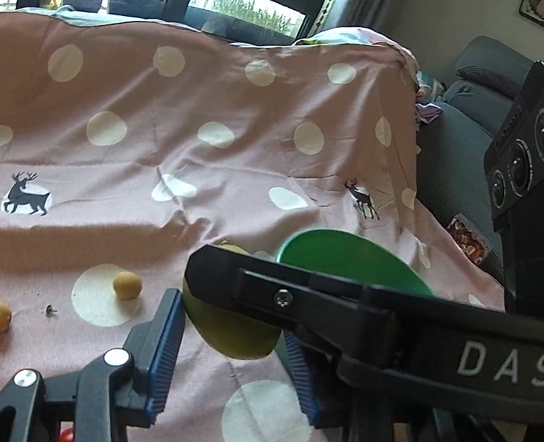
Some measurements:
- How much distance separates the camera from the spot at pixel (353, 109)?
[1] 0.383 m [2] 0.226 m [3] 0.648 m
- [3] 0.648 m
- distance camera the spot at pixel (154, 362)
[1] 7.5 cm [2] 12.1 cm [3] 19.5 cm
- [1] 7.5 cm
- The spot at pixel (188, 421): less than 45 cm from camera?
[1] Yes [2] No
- [1] Yes
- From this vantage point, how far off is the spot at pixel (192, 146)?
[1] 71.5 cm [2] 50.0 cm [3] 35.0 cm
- [2] 50.0 cm
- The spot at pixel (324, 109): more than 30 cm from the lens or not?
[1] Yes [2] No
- [1] Yes
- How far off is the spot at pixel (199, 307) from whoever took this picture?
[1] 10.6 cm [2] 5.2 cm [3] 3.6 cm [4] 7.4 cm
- [1] 10.6 cm
